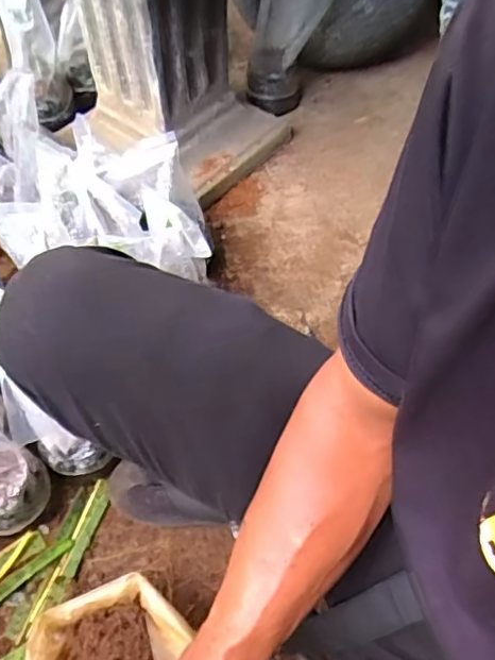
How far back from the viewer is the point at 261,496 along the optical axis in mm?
390

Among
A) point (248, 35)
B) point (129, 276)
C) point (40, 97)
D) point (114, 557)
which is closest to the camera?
point (129, 276)

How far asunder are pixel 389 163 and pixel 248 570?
0.853 meters

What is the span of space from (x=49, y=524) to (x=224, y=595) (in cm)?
39.3

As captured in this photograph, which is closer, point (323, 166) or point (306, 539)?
point (306, 539)

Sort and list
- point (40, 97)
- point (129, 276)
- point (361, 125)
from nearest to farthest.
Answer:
point (129, 276), point (40, 97), point (361, 125)

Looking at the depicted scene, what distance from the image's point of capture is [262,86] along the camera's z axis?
1.088 metres

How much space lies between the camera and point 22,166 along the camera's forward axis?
83.7 centimetres

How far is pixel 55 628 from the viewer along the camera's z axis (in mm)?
589

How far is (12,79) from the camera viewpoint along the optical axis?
2.807 feet

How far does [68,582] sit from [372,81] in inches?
41.68

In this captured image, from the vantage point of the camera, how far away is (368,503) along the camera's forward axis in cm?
37.6

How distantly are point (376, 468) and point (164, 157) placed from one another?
49.7cm

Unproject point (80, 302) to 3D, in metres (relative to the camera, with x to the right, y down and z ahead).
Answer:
(-0.110, -0.018, 0.387)

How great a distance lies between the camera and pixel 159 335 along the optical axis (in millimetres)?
398

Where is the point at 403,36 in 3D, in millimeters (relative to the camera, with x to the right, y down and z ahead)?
(301, -567, 1185)

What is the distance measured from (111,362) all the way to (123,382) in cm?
1.5

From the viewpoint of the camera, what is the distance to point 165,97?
888 millimetres

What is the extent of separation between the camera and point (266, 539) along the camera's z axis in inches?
14.89

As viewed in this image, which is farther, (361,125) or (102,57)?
(361,125)

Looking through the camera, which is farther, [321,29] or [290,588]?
[321,29]

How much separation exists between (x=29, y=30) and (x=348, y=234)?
59.7 cm

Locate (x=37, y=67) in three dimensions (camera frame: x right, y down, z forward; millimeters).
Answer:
(-351, -437, 1006)
